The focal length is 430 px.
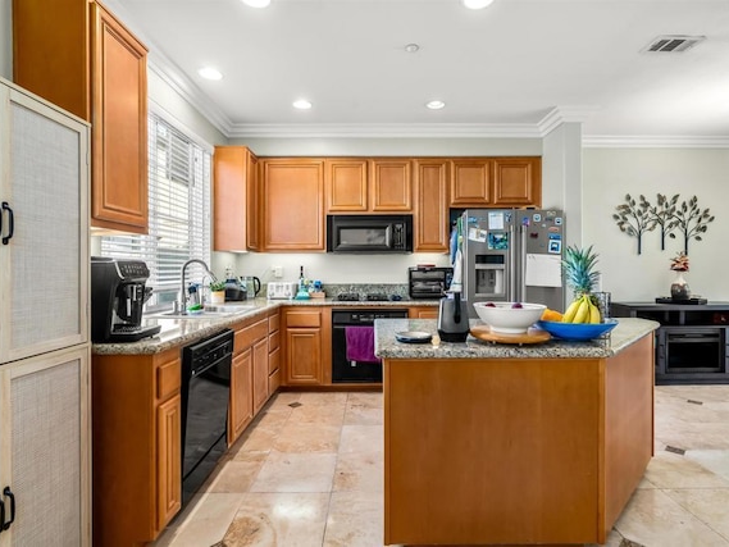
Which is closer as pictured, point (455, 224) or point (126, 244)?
point (126, 244)

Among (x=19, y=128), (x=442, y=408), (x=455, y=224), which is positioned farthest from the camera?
(x=455, y=224)

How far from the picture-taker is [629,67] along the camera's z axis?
315 cm

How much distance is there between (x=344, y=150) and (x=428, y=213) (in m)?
1.11

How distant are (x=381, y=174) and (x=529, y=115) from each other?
1.56m

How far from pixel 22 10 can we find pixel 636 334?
3.07m

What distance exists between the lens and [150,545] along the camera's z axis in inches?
75.5

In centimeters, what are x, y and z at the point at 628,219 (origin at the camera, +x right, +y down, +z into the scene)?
(303, -62, 491)

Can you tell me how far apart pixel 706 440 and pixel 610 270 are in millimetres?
2307

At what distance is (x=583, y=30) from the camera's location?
104 inches

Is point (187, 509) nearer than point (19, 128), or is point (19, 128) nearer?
point (19, 128)

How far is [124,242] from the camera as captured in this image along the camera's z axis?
9.05 ft

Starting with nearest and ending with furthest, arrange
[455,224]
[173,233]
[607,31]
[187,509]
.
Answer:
[187,509] → [607,31] → [173,233] → [455,224]

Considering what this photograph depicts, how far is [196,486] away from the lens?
228cm

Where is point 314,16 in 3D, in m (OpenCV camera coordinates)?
(-0.29, -1.50, 2.52)

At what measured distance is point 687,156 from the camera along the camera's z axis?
16.1ft

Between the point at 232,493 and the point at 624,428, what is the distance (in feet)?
6.58

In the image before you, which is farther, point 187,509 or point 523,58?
point 523,58

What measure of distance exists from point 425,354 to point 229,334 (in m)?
1.39

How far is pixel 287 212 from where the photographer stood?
4.52 m

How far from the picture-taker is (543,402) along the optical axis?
5.70 ft

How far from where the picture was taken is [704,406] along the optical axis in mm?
3705

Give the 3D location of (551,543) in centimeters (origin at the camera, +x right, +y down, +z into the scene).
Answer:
(76, 110, 174)
